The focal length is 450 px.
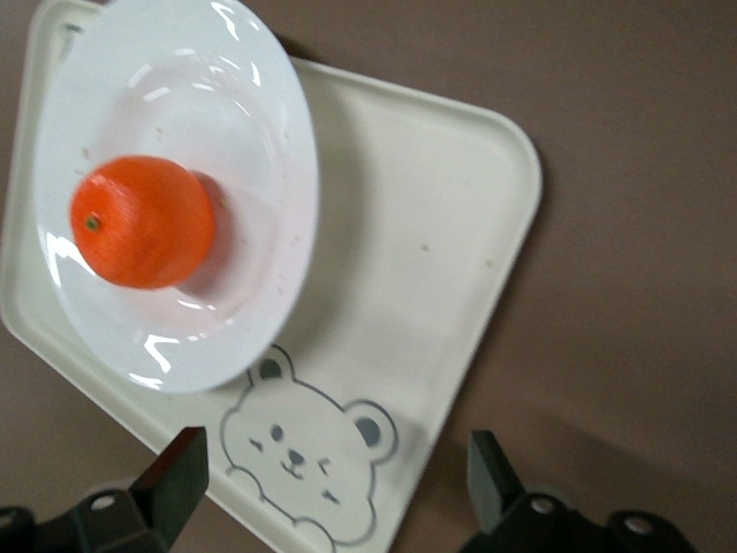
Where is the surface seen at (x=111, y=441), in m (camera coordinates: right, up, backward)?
(-0.202, -0.127, -0.343)

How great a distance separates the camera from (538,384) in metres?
0.203

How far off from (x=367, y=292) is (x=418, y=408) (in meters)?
0.065

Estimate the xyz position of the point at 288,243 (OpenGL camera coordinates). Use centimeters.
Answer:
(-4.4, 1.8, -23.7)

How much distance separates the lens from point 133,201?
0.734ft

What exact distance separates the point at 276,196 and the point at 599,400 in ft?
0.613

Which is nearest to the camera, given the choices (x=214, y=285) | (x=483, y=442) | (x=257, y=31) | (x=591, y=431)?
(x=483, y=442)

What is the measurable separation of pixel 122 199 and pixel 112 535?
17.4 centimetres

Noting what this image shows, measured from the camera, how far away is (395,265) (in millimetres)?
228

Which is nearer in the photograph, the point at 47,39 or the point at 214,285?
the point at 214,285

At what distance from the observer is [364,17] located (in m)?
0.228

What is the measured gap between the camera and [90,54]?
11.18 inches

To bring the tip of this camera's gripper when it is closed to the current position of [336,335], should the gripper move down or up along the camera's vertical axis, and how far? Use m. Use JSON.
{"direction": "up", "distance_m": 0.028}

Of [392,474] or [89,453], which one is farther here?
[89,453]

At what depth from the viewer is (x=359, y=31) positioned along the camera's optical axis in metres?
0.230

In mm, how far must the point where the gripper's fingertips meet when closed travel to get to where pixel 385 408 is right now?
72

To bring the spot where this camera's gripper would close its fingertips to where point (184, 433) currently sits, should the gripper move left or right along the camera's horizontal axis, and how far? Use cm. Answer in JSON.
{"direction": "left", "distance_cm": 4.9}

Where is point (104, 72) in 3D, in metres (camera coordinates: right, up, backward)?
(-0.171, 0.132, -0.283)

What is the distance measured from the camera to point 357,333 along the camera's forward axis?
0.240 metres

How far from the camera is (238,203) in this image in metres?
0.258

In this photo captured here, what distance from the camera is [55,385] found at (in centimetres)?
37.1

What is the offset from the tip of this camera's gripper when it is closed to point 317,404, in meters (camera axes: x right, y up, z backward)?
(-0.020, -0.012, -0.090)

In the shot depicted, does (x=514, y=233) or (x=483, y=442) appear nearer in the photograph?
(x=483, y=442)

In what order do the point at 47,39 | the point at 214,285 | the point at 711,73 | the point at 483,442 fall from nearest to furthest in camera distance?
the point at 483,442 < the point at 711,73 < the point at 214,285 < the point at 47,39

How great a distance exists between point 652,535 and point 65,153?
0.381m

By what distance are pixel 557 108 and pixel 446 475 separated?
0.182m

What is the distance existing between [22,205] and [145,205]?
22.4 centimetres
